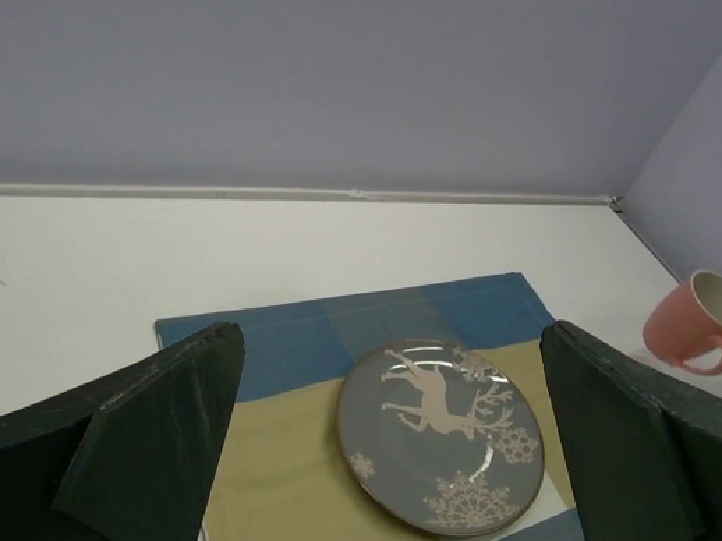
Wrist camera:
Edge to edge, how wide is the plate at (439, 434) (cm)? -> Roughly 21 centimetres.
How far is the plate at (439, 434) from me, looking through this camera (cm)? -> Roughly 54 centimetres.
